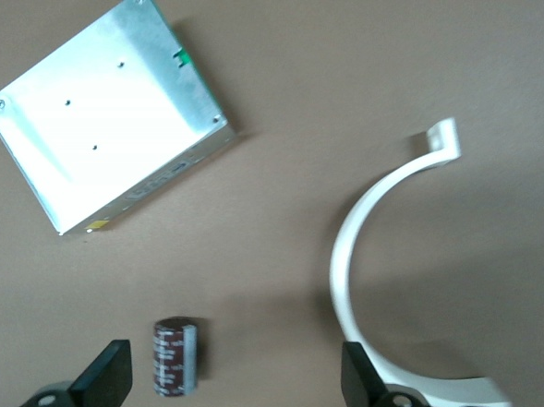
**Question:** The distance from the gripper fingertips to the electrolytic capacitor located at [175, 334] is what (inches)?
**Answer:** approximately 3.3 inches

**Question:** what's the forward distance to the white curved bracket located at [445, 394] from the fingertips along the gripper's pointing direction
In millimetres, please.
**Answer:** approximately 59 millimetres

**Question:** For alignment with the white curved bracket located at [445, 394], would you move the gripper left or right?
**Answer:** right

